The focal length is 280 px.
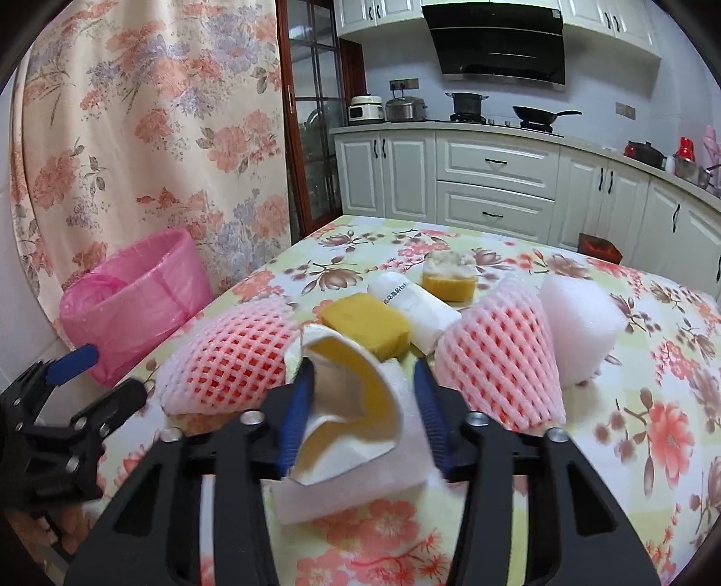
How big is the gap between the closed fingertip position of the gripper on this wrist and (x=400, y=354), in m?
0.091

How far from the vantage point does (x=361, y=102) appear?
1639 millimetres

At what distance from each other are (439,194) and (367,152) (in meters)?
0.569

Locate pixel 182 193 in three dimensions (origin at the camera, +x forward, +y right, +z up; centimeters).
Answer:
(43.1, -35.0, 20.3)

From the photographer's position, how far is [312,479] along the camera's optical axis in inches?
3.51

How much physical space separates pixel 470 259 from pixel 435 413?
223mm

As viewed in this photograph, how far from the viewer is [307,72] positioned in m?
1.567

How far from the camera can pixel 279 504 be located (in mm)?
106

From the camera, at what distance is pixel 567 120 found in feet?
3.861

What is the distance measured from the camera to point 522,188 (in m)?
1.275

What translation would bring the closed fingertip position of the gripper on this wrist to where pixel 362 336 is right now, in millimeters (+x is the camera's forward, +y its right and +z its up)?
(67, -1, 10)

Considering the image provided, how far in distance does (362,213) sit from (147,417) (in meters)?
1.989

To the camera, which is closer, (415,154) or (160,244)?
(160,244)

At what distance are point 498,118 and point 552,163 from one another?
2.269ft

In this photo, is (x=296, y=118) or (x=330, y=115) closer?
(x=296, y=118)

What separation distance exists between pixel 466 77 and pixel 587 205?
1.247m

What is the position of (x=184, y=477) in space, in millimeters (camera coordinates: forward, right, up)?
(52, -48, -48)

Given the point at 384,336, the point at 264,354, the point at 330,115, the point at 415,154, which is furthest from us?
the point at 330,115

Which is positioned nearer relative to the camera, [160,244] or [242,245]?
[160,244]

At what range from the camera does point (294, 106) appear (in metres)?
1.522

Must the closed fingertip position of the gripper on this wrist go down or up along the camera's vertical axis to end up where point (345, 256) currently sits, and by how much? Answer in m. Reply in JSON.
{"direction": "up", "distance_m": 0.092}

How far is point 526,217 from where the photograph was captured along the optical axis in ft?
4.402

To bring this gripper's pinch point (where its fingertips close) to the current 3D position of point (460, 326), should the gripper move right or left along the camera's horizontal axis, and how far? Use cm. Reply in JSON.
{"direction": "right", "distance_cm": 5.3}

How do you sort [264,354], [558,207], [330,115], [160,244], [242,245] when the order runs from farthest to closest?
[330,115], [558,207], [242,245], [160,244], [264,354]

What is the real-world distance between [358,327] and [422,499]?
0.128 m

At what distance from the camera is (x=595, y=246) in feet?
3.417

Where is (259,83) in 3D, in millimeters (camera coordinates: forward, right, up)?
(496, -251, 525)
